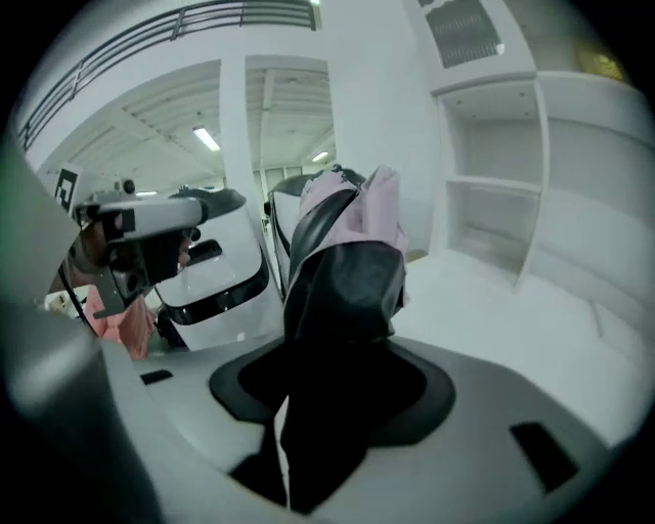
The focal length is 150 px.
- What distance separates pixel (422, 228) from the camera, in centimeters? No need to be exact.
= 74
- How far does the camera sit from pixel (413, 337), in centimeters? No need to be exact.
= 23
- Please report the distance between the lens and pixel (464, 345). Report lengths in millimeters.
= 190
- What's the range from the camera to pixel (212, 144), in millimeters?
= 2192
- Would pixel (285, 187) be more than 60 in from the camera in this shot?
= No.
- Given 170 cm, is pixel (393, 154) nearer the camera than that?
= Yes.
